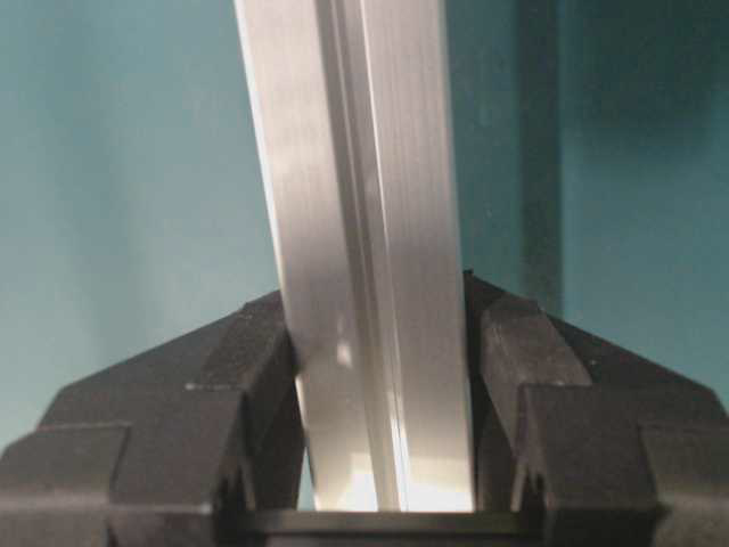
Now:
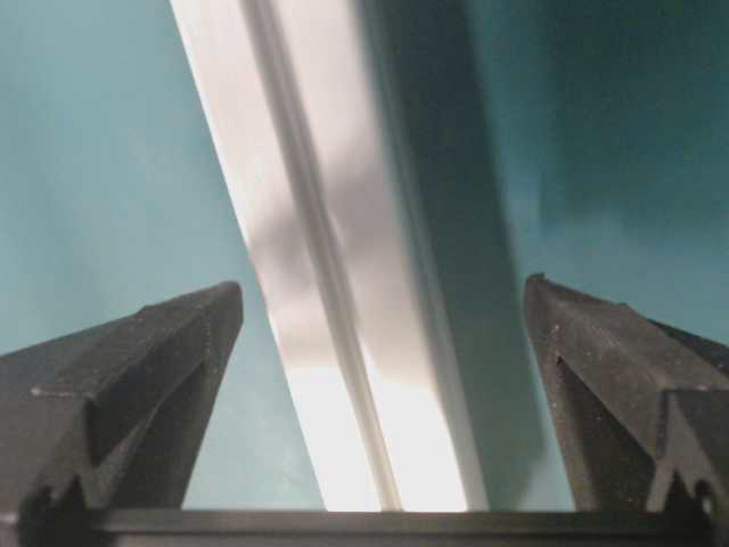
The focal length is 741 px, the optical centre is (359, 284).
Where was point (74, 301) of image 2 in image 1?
[103, 219]
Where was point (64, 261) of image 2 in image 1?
[98, 177]
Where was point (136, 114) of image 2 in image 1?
[195, 38]
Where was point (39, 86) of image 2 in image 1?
out of view
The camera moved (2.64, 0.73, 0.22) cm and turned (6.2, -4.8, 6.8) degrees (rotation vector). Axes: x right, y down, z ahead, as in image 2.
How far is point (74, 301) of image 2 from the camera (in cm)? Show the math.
Match in image 1: (103, 219)
Lens distortion: small
Without the rotation = (103, 219) rotated by (-6.2, 4.8, -6.8) degrees = (170, 326)
Shift in x = 170 - 74 = 96 px
Pixels from centre = 170 - 359 = -189 px
Depth = (focal length · move right - pixels from centre · move ahead) / shift = (741 · 2.64 - (-189) · 0.22) / 96 = (1956.24 - (-41.58)) / 96 = 1997.82 / 96 = 20.8 cm
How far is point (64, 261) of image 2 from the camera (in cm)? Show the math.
Match in image 1: (98, 177)
Lens distortion: small
Without the rotation = (98, 177) rotated by (-6.2, 4.8, -6.8) degrees = (162, 286)
Shift in x = 162 - 64 = 98 px
Pixels from centre = 162 - 359 = -197 px
Depth = (focal length · move right - pixels from centre · move ahead) / shift = (741 · 2.64 - (-197) · 0.22) / 98 = (1956.24 - (-43.34)) / 98 = 1999.58 / 98 = 20.4 cm
